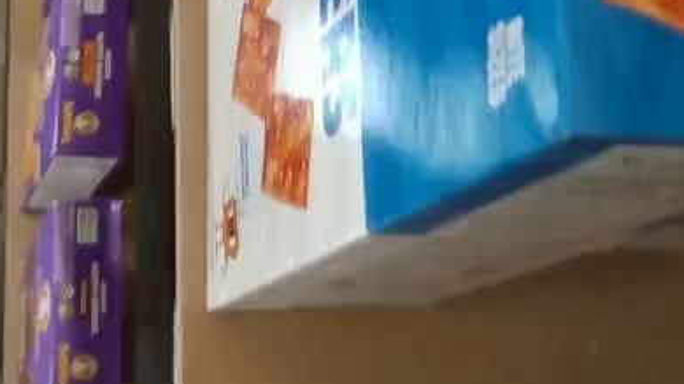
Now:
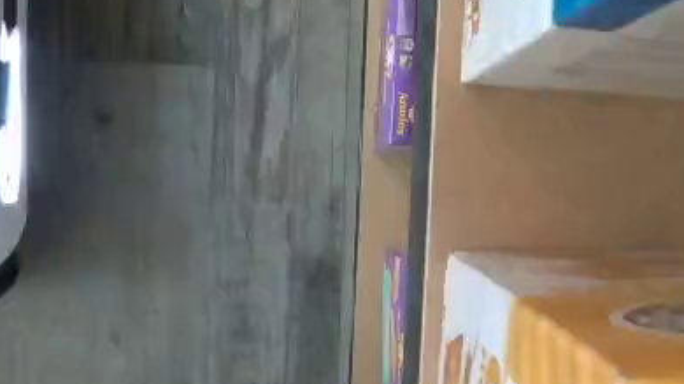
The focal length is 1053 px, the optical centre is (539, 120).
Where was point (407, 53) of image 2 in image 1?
[67, 301]
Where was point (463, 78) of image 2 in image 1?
[211, 305]
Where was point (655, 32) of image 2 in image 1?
[457, 233]
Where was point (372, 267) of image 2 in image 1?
out of view
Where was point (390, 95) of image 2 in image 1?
[46, 350]
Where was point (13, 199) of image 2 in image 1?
out of view
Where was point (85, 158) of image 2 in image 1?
out of view
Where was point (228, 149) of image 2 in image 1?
out of view
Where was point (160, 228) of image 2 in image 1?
out of view
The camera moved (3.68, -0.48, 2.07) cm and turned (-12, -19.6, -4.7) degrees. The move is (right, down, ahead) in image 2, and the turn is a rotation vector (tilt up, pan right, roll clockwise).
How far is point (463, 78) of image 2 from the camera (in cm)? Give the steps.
In image 1: (211, 305)
Lens distortion: small
With the camera's turn undone = (211, 305) rotated by (12, 19.6, 4.7) degrees = (580, 66)
Disparity in x = 580 - 463 = 117 px
Pixels from centre = 580 - 539 = 41 px
Depth = (focal length × move right - pixels from centre × move ahead) / disparity = (1053 × 3.68 - 41 × 2.07) / 117 = (3875.04 - 84.87) / 117 = 3790.17 / 117 = 32.4 cm
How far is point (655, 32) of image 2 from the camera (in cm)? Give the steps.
In image 1: (457, 233)
Lens distortion: small
With the camera's turn undone = (457, 233) rotated by (12, 19.6, 4.7) degrees = (825, 18)
Disparity in x = 825 - 655 = 170 px
Pixels from centre = 825 - 539 = 286 px
Depth = (focal length × move right - pixels from centre × move ahead) / disparity = (1053 × 3.68 - 286 × 2.07) / 170 = (3875.04 - 592.02) / 170 = 3283.02 / 170 = 19.3 cm
